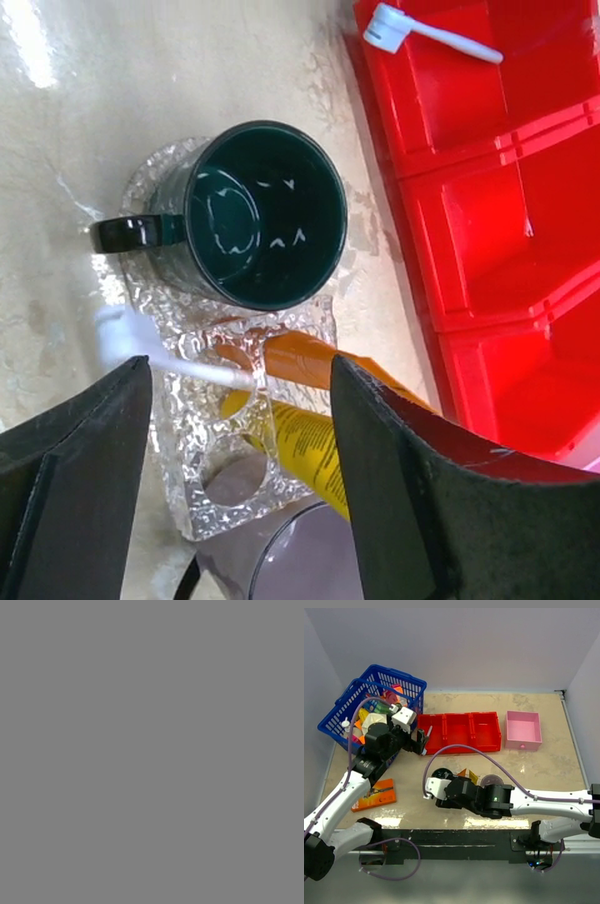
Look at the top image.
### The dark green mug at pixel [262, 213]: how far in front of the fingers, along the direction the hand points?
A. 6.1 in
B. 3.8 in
A

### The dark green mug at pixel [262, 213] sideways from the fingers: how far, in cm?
Right: 1.2 cm.

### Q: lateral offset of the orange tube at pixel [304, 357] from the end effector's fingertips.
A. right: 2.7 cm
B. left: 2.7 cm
A

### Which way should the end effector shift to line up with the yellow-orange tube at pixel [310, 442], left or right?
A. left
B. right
B

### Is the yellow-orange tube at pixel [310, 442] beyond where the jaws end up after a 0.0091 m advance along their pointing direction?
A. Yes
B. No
A

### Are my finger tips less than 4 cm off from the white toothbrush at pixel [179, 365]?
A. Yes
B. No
B

